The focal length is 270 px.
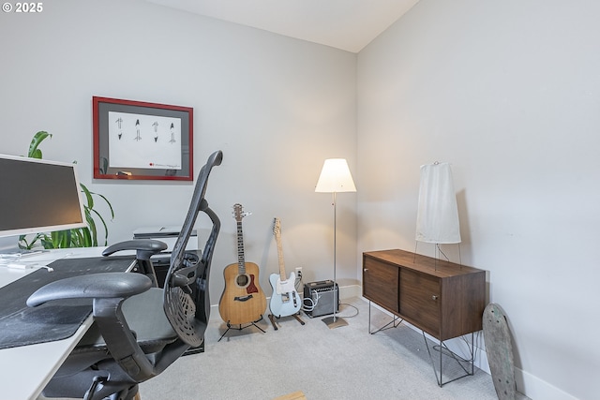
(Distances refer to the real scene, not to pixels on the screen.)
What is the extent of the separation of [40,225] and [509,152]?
2.59 m

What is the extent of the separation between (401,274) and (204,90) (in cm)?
228

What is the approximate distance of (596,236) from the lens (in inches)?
51.3

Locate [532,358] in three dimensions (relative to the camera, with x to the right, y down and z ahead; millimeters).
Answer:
(1305, 891, 1539)

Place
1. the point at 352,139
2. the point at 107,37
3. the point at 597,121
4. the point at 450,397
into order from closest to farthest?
the point at 597,121 → the point at 450,397 → the point at 107,37 → the point at 352,139

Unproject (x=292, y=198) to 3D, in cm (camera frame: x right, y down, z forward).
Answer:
(-8, -2, 283)

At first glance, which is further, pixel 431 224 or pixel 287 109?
pixel 287 109

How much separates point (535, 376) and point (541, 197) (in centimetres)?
100

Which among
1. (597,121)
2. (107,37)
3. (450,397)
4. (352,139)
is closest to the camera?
(597,121)

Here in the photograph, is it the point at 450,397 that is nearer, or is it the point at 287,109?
the point at 450,397

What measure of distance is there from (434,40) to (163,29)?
7.38 feet

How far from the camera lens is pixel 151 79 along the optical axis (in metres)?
2.33

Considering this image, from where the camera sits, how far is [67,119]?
2.11m

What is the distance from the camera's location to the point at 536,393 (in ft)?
4.94

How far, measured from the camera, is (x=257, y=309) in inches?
90.6

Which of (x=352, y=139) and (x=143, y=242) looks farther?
(x=352, y=139)

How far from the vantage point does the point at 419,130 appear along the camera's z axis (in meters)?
2.30

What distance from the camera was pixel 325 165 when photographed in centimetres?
248

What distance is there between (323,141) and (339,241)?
1111mm

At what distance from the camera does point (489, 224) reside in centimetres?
177

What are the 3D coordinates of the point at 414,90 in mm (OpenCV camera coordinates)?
(983, -939, 2344)

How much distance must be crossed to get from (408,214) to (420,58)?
131 centimetres

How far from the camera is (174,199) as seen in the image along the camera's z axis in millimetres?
2412
